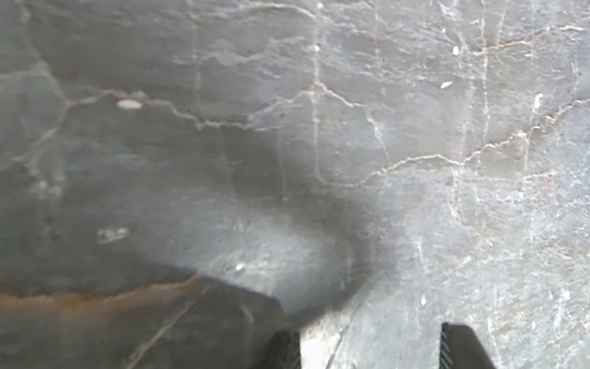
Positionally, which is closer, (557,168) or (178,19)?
(178,19)

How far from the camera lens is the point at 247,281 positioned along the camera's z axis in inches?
3.87

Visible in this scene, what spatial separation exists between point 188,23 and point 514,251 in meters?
0.100

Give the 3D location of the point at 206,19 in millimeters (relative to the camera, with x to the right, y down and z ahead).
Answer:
(-14, -26, 83)

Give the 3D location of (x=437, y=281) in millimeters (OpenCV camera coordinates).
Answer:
(34, 20, 121)

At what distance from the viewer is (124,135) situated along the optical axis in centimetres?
8.2

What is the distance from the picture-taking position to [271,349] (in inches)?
3.81

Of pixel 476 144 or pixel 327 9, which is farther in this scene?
pixel 476 144

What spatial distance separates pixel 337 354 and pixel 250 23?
0.215 ft

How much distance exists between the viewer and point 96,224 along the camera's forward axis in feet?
0.276

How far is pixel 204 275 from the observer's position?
3.71 inches

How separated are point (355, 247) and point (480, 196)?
3.7 centimetres

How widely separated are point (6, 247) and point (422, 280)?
8.0cm

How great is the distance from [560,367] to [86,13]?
154 mm

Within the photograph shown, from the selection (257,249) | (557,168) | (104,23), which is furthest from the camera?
(557,168)

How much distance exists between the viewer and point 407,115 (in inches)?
4.18

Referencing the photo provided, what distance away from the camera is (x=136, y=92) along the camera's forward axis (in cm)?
8.2

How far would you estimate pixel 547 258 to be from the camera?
140 mm

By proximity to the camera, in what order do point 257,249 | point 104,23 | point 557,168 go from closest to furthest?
1. point 104,23
2. point 257,249
3. point 557,168

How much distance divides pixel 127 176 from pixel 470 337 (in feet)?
0.210

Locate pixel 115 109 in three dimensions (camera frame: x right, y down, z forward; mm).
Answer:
(-27, -11, 81)

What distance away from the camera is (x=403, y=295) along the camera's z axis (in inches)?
4.60

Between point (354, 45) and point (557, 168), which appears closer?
point (354, 45)
